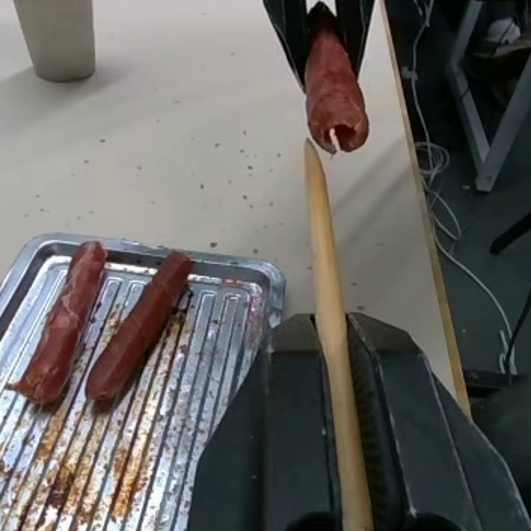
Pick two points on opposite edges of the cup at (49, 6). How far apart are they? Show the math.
Actual span: about 5.3 cm
Edges: (15, 7), (92, 6)
Apparent span = sqrt((92 - 15)^2 + (7 - 6)^2) = 77 px
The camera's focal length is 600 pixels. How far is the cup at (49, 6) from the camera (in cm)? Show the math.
Depth = focal length * actual span / apparent span = 600 * 5.3 / 77 = 41.3 cm
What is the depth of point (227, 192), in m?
0.388
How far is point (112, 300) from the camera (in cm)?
29.8
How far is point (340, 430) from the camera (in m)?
0.075
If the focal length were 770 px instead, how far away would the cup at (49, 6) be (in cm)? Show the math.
Depth = focal length * actual span / apparent span = 770 * 5.3 / 77 = 53.0 cm
